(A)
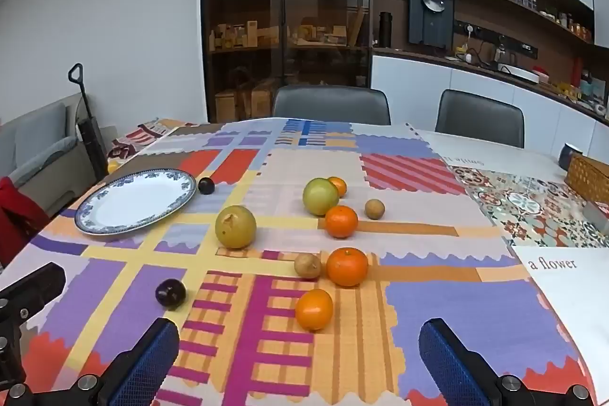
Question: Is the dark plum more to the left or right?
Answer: left

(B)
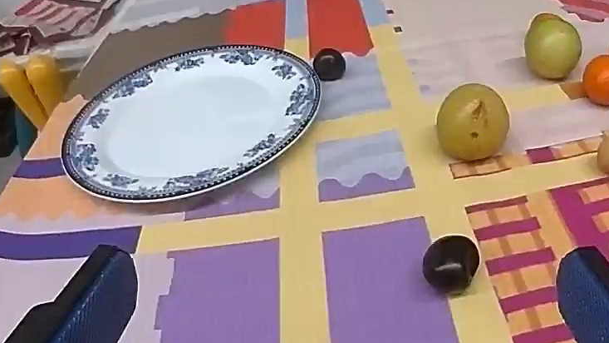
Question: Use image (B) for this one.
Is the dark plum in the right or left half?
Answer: right

